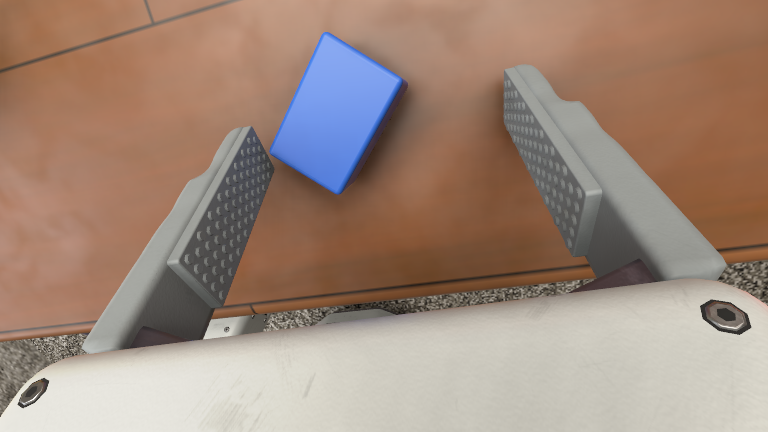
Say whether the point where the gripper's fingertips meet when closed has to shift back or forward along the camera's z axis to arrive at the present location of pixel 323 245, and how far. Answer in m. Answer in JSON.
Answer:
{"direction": "forward", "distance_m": 0.034}

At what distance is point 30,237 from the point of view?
0.658 feet

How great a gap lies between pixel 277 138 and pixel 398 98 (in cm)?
4.9

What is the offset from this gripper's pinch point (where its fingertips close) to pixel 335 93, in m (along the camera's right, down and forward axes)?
(-0.015, -0.007, -0.014)

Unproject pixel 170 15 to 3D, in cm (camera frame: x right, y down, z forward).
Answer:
(-9.2, -8.6, 15.3)

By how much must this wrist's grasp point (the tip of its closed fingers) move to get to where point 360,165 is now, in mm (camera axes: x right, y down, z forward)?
(-7, 16, 5)

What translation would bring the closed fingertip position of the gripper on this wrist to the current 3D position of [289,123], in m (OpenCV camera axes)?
(-0.033, 0.003, -0.008)

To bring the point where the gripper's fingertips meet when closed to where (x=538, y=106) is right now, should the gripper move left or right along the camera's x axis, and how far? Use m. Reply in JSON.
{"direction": "right", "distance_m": 0.048}

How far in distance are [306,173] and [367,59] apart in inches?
1.87

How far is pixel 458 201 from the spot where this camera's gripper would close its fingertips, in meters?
0.050

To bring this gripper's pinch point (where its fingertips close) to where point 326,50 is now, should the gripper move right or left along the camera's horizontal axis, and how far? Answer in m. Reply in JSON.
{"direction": "left", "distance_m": 0.017}

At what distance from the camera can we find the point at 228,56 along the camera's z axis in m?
0.154

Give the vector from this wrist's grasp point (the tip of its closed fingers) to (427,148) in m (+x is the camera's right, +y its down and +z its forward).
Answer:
(0.021, 0.008, 0.013)

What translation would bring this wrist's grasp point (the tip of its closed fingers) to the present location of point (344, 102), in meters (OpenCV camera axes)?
(-0.012, -0.004, -0.014)

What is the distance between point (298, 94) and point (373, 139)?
0.104 feet

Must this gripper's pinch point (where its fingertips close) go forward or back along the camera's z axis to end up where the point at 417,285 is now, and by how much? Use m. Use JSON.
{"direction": "forward", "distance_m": 0.033}

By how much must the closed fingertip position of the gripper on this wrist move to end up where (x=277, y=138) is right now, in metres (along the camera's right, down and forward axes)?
(-0.038, 0.008, -0.006)

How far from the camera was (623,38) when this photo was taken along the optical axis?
13.2cm

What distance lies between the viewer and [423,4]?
0.138 metres

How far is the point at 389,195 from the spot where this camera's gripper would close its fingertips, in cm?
3.5
